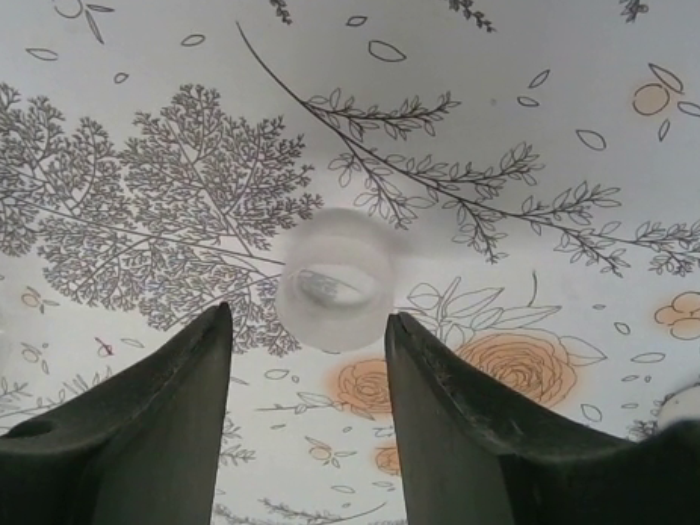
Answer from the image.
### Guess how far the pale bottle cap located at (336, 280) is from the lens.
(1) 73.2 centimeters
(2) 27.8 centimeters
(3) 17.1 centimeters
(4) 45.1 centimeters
3

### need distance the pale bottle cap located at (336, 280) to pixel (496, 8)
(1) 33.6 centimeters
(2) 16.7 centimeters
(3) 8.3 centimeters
3

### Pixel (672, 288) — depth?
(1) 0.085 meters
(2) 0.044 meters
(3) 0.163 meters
3

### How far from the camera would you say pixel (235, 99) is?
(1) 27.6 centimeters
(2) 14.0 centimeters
2

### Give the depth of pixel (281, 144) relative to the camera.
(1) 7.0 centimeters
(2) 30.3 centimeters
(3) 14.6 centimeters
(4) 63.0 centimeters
3

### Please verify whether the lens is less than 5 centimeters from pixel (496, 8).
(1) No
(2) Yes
1

